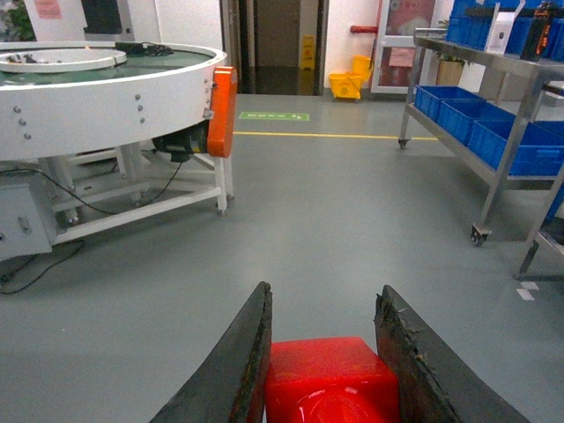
- Point [357, 367] vs point [224, 220], which is nearer the lens?
A) point [357, 367]
B) point [224, 220]
- A)
- point [45, 273] vs the red block at [330, 382], which is further away
A) the red block at [330, 382]
B) point [45, 273]
- B)
- Find the distance between point [240, 377] and the camera.
A) 0.07 m
B) 0.03 m
- A)
- Distance from camera: which is greater, point [486, 201] or point [476, 115]?
A) point [486, 201]
B) point [476, 115]
- B)
- From where this photo was taken, how far away is point [204, 96]?
A) 0.96 m
B) 1.65 m
- B)
